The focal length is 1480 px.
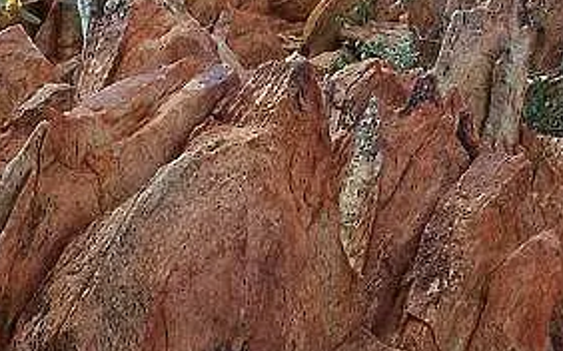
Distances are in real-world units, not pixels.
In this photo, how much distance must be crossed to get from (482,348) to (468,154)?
2.88ft

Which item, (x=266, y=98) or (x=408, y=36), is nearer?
(x=266, y=98)

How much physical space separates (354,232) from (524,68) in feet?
6.69

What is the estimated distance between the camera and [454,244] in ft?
13.3

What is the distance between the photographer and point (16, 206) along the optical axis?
3.43 m

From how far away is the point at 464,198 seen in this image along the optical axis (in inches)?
167

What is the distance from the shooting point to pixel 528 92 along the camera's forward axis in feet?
27.0

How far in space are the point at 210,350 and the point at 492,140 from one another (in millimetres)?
2416

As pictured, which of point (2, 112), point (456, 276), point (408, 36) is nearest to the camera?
point (456, 276)

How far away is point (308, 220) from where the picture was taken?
144 inches

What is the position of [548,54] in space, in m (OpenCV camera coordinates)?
(1.60, -0.72, 8.82)

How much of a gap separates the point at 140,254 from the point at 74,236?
317 mm

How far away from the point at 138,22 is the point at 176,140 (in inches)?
54.6

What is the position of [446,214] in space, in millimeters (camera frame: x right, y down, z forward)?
(469, 111, 4198)

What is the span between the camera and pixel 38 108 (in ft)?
16.5

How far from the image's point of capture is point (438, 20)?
9.35 meters

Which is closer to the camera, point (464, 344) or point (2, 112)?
point (464, 344)

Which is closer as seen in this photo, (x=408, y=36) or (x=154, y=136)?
(x=154, y=136)

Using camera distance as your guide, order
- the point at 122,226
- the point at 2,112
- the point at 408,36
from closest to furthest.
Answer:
the point at 122,226 < the point at 2,112 < the point at 408,36

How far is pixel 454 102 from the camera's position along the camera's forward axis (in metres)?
4.79

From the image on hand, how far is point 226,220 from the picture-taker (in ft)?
11.1

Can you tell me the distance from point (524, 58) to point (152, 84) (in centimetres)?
225

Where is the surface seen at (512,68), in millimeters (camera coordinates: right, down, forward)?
(899, -417, 5740)
